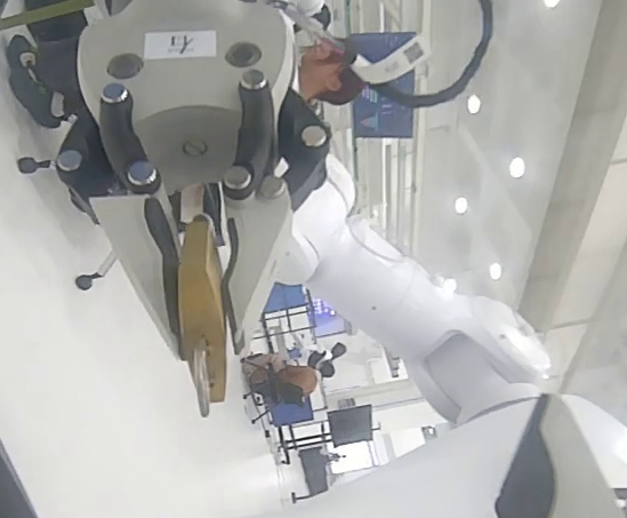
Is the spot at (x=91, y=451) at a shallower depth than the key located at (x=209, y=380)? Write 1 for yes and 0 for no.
0
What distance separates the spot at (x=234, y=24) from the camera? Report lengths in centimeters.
19.8 centimeters
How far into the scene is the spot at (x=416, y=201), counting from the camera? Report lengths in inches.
256.4 inches
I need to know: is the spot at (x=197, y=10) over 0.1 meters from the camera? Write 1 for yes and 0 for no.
1
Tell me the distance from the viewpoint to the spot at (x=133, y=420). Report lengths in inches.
98.6 inches
